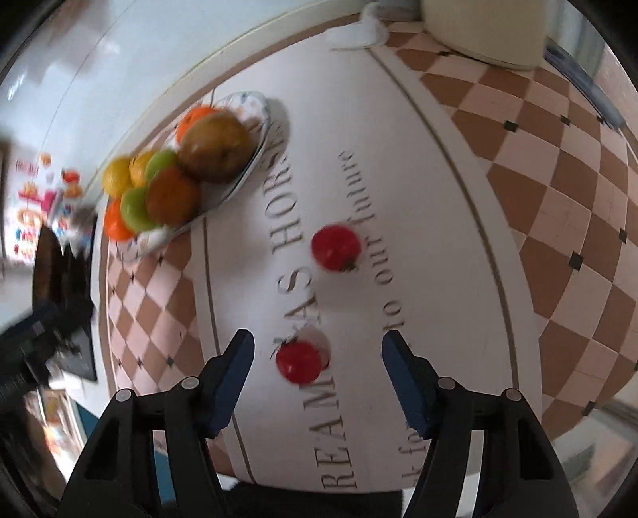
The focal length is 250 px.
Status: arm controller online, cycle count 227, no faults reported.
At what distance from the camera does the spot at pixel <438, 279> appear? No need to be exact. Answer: 141 millimetres
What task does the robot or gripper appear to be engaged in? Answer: It appears to be picking up or moving tomatoes on a table.
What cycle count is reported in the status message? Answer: 227 cycles
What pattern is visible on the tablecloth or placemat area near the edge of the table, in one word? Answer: Checkered
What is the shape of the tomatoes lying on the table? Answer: The tomatoes are round.
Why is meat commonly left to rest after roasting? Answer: Resting allows the juices to redistribute so that the meat stays moist when it is carved.
